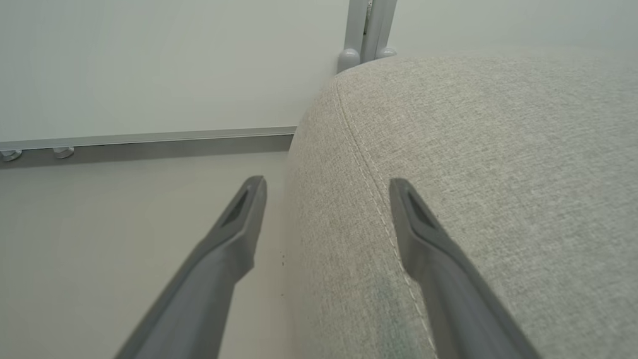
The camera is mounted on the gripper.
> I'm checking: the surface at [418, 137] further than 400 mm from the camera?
No
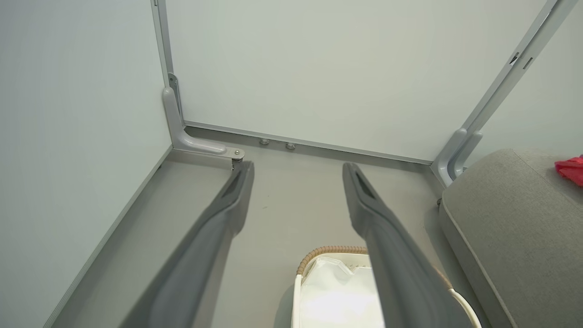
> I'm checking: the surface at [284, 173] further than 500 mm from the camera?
Yes
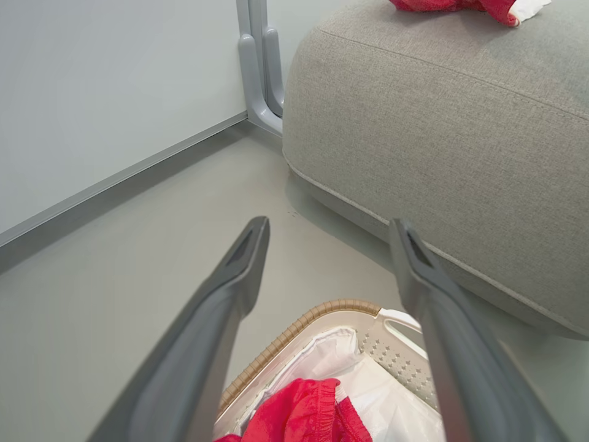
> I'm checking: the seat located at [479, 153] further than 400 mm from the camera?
No
